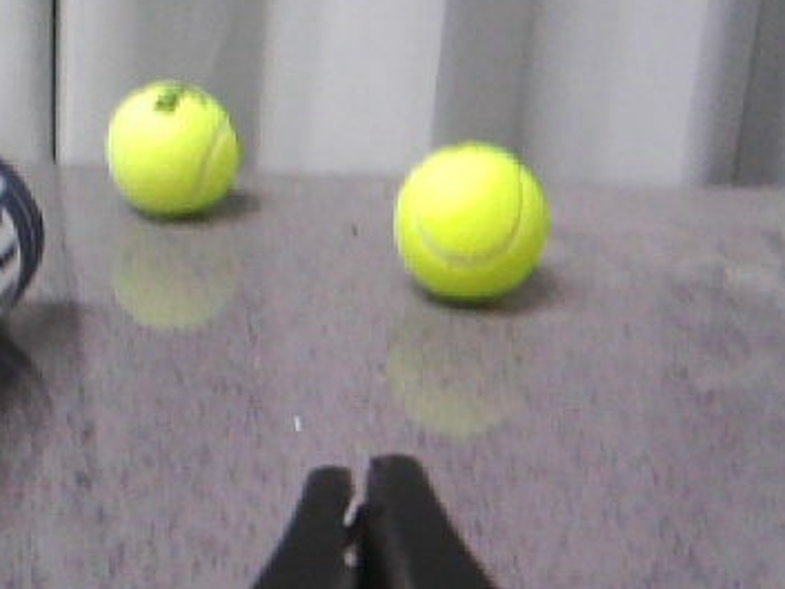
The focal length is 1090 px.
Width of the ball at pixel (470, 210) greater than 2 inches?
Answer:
yes
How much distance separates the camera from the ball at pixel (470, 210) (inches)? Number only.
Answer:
18.1
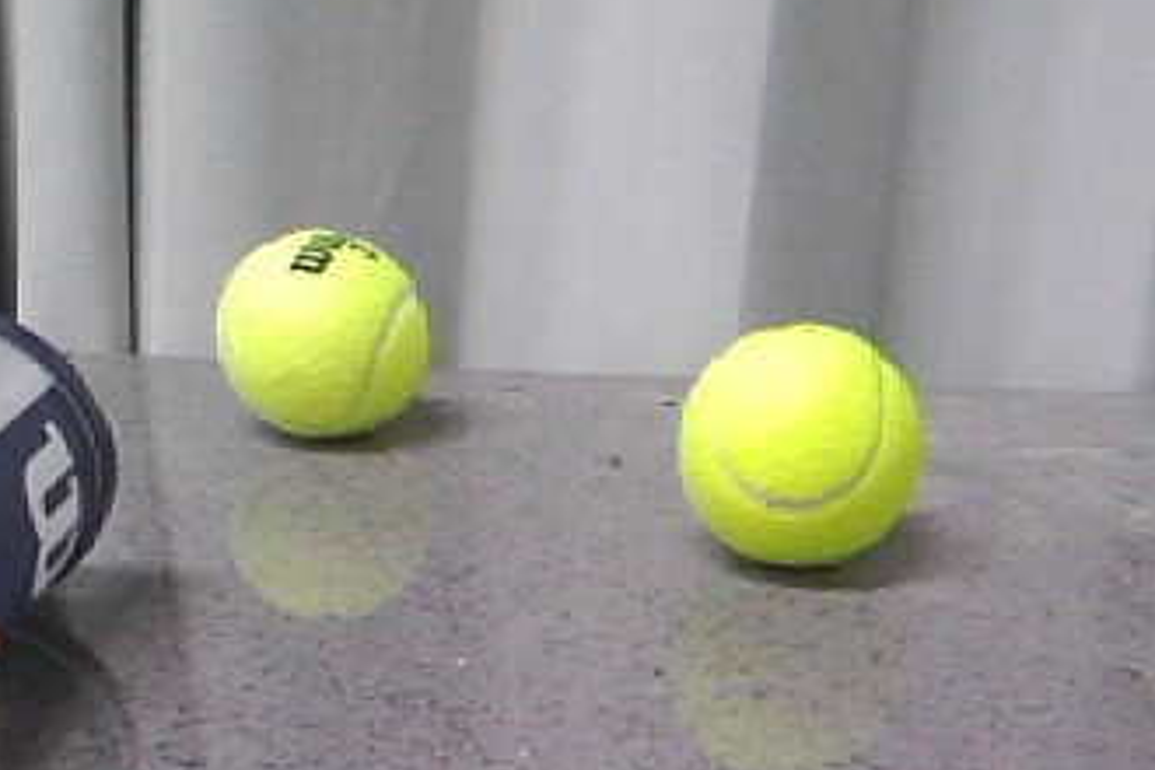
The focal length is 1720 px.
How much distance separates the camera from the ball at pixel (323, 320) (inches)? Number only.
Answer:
21.3
